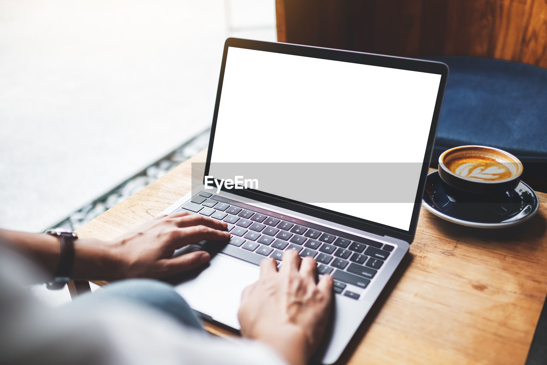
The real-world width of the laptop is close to 26.7 cm.
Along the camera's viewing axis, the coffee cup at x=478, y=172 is 74.4 cm out.
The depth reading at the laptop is 72.9 cm.
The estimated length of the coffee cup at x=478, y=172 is 10.4 cm.
